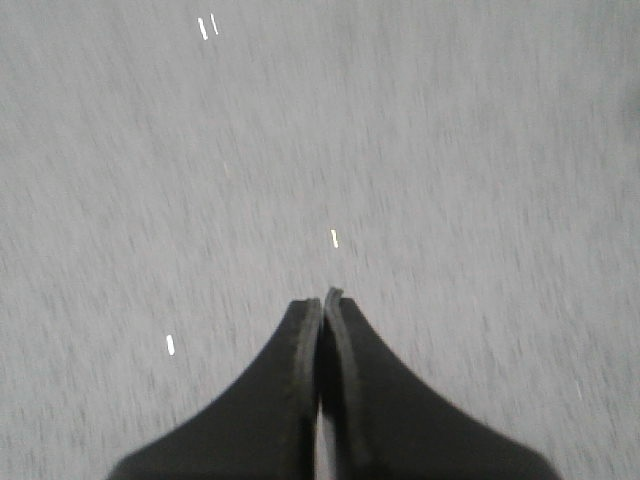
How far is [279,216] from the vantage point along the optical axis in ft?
1.075

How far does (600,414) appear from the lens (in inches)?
9.44

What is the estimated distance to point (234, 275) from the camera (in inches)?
11.93

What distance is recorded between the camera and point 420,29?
1.440 ft

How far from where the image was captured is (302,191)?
0.339m

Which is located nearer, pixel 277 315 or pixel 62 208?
pixel 277 315

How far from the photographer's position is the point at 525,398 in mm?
247

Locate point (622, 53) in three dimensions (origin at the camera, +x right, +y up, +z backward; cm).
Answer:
(24.3, 13.2, -39.8)

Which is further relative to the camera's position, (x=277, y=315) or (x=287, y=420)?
(x=277, y=315)

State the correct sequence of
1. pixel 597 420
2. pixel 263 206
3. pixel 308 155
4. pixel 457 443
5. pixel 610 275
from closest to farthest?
pixel 457 443 → pixel 597 420 → pixel 610 275 → pixel 263 206 → pixel 308 155

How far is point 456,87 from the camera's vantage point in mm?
391

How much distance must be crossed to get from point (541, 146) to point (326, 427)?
0.302m

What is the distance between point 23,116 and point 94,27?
12.4 cm

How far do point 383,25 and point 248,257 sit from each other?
26.2 cm

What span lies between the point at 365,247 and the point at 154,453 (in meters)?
0.252

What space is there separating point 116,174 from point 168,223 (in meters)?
0.067

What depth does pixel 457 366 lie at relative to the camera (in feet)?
0.851

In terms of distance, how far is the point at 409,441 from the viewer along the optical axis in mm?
64

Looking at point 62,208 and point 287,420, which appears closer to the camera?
point 287,420

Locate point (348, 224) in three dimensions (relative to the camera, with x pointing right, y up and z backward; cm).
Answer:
(1.8, -0.4, -31.9)

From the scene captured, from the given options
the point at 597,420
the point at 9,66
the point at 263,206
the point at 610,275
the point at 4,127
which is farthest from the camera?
the point at 9,66

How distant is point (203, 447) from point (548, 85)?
1.302ft

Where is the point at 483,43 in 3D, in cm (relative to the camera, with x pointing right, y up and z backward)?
(13.8, 14.8, -42.0)
